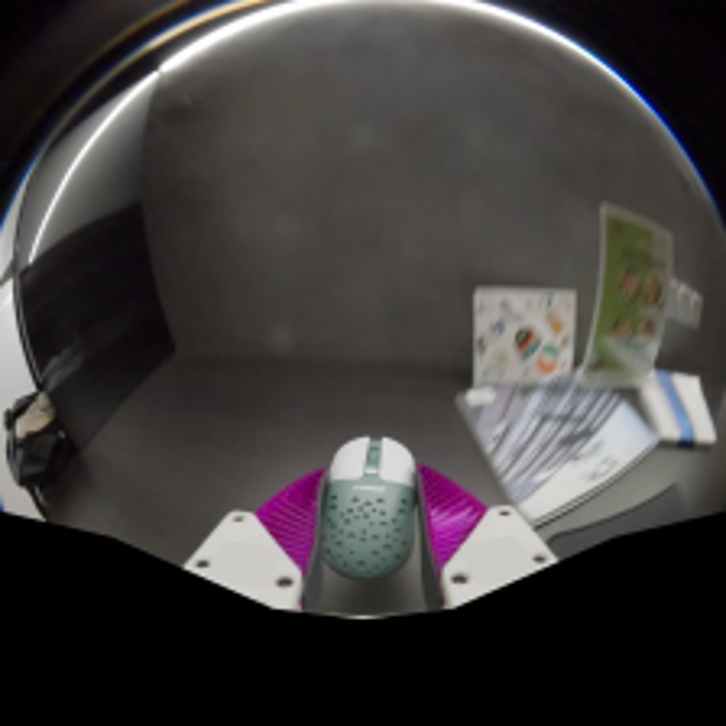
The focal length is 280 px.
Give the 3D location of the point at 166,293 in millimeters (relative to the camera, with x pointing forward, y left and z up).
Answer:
(551, 477, 167)

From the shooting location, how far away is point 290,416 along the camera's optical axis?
411 millimetres

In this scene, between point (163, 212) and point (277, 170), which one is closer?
point (277, 170)

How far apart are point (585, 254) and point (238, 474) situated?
636 millimetres

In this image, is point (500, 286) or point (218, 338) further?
point (218, 338)

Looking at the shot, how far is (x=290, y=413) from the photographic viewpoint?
1.372 ft

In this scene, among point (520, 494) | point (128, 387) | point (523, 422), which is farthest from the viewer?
point (128, 387)

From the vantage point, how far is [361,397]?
1.454 feet

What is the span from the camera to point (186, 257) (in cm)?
49.5

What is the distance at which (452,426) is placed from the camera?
1.213 ft

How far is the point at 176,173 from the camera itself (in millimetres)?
392

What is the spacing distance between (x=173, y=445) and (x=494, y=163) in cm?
66.1

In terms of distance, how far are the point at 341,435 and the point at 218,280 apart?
1.324 feet

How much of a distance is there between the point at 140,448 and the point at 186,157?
0.57m

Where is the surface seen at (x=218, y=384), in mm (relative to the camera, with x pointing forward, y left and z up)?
(501, 281, -43)

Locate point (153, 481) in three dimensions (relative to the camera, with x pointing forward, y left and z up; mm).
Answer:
(288, 296, -169)

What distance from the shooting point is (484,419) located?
355 millimetres

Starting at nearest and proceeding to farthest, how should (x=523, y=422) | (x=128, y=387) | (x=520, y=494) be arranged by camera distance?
(x=520, y=494)
(x=523, y=422)
(x=128, y=387)

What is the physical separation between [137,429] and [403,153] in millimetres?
649

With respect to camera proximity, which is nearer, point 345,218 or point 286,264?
point 345,218

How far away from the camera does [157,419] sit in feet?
1.33

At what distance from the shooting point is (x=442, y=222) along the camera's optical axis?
389 mm

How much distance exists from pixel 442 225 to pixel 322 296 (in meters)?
0.24
